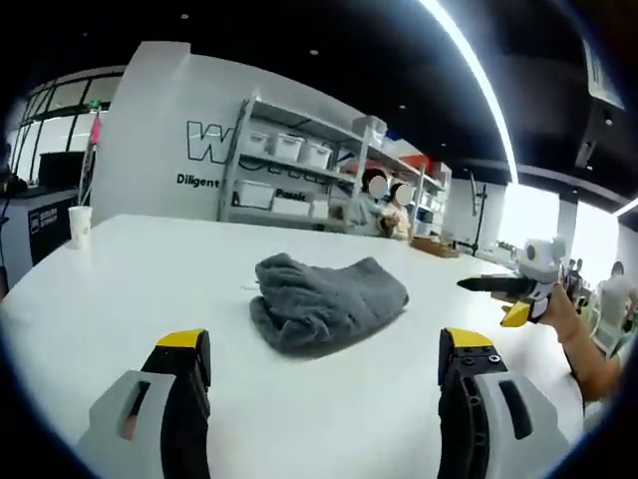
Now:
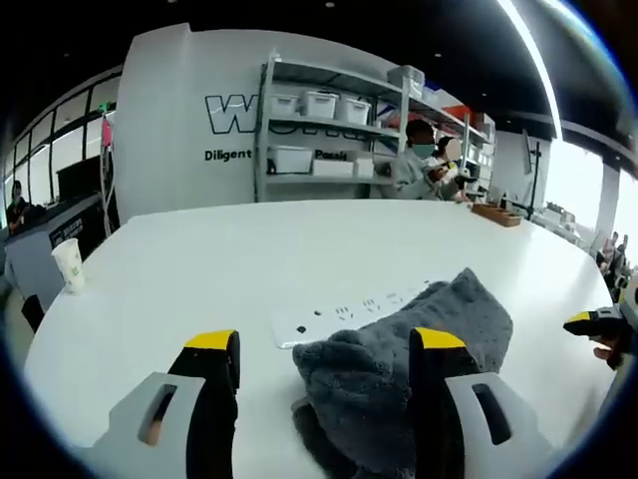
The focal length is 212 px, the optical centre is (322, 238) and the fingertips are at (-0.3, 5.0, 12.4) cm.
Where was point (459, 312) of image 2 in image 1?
[359, 279]
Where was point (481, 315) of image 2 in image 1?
[378, 282]
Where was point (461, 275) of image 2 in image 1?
[365, 260]
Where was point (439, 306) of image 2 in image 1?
[344, 274]
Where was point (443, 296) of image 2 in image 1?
[348, 269]
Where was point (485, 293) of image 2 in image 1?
[383, 270]
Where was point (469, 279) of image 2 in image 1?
[370, 261]
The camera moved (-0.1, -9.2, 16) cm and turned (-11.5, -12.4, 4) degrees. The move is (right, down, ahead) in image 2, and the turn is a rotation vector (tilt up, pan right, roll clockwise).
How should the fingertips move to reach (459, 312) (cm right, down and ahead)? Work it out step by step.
In image 1: (359, 279)
Lens distortion: too large to triangulate
Depth ≈ 17.8 cm
Right of the camera ≈ 14.3 cm
Down from the camera ≈ 7.7 cm
Offset = (right, down, depth) - fingertips = (14.3, 7.7, 17.8) - (-0.3, 5.0, 12.4) = (14.6, 2.7, 5.4) cm
Between the fingers? no
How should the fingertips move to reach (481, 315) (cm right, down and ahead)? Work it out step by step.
In image 1: (378, 282)
Lens distortion: too large to triangulate
Depth ≈ 17.1 cm
Right of the camera ≈ 17.4 cm
Down from the camera ≈ 8.4 cm
Offset = (right, down, depth) - fingertips = (17.4, 8.4, 17.1) - (-0.3, 5.0, 12.4) = (17.7, 3.4, 4.7) cm
Between the fingers? no
